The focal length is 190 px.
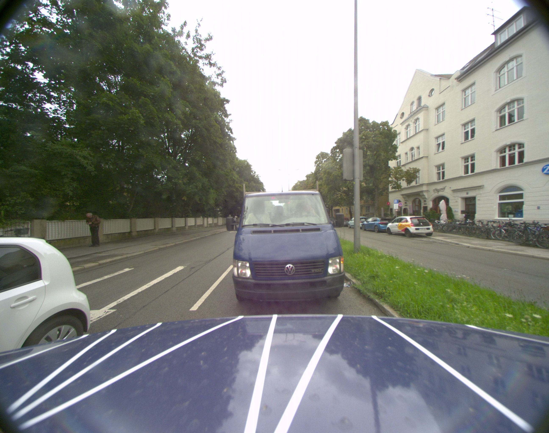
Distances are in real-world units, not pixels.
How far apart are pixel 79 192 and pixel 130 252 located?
4.16 meters

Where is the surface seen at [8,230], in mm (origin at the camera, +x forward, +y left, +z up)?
(7569, 10494, -467)

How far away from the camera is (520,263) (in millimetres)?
6763

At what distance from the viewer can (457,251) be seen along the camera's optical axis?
8.95 m

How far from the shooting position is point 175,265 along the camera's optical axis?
281 inches

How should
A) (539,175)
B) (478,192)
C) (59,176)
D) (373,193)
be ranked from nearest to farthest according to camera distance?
(59,176), (539,175), (478,192), (373,193)

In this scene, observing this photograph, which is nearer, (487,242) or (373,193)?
(487,242)

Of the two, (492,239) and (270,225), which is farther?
(492,239)

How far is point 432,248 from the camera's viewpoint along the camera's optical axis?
10.0 metres

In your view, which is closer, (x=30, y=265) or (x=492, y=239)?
(x=30, y=265)

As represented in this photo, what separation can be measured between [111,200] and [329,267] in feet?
47.2

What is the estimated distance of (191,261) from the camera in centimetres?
768

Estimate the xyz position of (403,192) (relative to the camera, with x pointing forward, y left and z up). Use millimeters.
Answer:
(28899, -19157, 3919)

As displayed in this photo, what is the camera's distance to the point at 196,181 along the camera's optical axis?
13.9 meters

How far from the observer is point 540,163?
14232mm

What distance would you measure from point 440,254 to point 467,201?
726 inches

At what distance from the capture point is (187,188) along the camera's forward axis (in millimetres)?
13730

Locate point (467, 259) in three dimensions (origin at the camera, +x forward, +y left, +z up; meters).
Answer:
(7.36, -7.32, -1.57)

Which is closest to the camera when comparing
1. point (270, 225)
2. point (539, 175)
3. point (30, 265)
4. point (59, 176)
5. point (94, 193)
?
point (30, 265)

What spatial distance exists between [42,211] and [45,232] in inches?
38.8

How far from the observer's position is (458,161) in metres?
20.7

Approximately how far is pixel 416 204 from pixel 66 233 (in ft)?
115

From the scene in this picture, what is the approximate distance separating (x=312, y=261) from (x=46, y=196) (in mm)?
12352
